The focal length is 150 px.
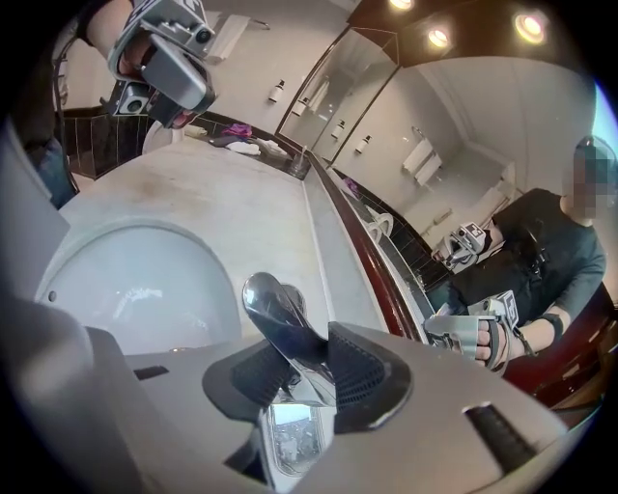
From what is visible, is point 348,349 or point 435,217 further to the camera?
point 435,217

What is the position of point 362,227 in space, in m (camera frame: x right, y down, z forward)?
(0.097, -0.040, 0.257)

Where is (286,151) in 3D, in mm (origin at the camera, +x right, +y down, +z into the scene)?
(-161, -668, 888)

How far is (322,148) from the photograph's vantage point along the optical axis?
3.696 ft

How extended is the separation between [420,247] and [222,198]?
180.0cm

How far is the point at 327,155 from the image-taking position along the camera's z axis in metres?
1.162

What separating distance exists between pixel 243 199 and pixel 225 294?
272 mm

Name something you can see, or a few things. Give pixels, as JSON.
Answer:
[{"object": "chrome faucet lever", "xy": [275, 314]}]

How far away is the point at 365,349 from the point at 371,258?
163 mm

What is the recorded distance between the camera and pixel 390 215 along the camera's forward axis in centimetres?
140.4

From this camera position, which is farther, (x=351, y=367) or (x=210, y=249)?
(x=210, y=249)

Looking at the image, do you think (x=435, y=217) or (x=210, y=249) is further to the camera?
(x=435, y=217)

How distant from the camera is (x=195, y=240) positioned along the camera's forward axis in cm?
21.6

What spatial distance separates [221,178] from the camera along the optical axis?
0.379 m

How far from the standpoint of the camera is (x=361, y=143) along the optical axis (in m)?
1.034

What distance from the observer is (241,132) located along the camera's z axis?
792 mm

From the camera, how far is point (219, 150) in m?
0.512

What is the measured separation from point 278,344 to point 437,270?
223.9 cm
